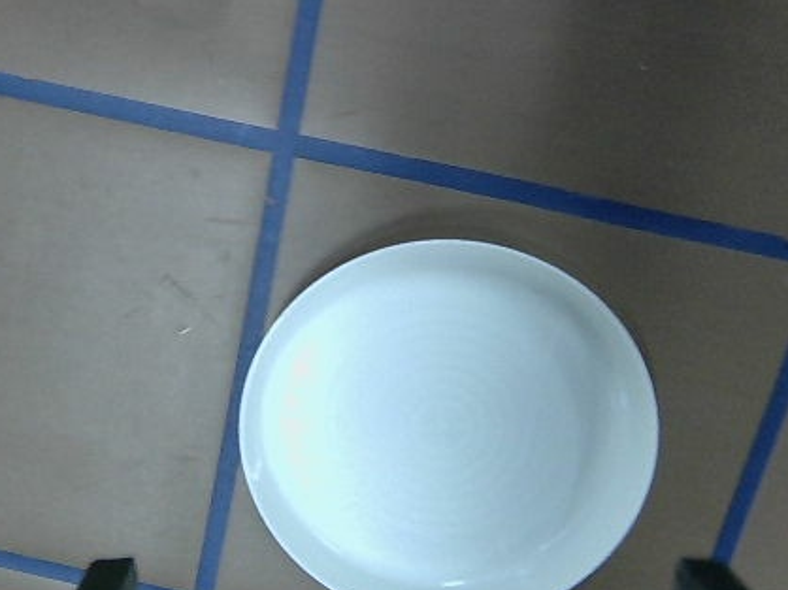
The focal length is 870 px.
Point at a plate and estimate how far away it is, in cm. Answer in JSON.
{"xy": [449, 411], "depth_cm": 40.7}
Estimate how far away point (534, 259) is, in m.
0.376
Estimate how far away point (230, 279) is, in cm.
40.2
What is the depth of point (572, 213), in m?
0.384
